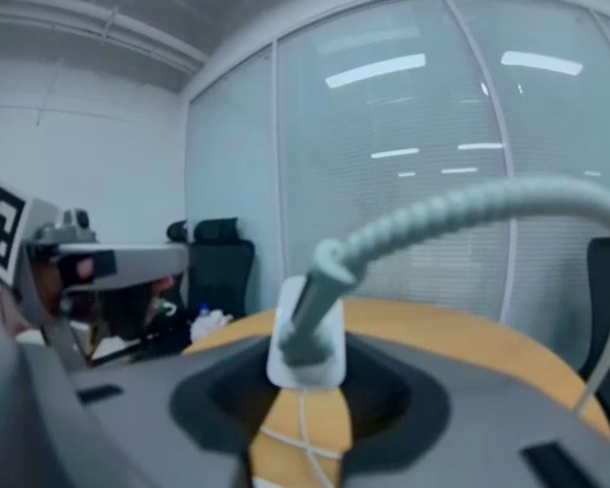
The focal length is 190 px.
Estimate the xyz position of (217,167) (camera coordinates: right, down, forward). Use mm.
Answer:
(-653, -565, 1298)

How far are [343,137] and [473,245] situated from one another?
28.95 inches

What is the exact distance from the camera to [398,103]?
2.200 feet

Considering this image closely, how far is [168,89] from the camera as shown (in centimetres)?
143.3

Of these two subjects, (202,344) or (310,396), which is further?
(202,344)

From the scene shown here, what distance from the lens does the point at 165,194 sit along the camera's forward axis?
5.095 ft

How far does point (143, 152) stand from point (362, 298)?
213.4 cm

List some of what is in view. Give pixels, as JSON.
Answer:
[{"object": "charger", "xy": [308, 337]}]

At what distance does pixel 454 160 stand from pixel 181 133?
2171mm

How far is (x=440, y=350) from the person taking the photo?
407mm

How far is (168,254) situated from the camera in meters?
0.128

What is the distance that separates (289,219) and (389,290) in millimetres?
616

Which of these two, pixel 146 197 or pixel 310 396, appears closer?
pixel 310 396

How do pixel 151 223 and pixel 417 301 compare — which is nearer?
pixel 417 301

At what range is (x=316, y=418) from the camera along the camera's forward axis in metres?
0.265

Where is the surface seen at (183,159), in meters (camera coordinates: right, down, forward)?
(-1.222, -0.848, 1.639)

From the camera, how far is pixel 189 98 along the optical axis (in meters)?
1.442

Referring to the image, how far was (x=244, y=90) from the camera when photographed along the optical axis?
3.613 feet
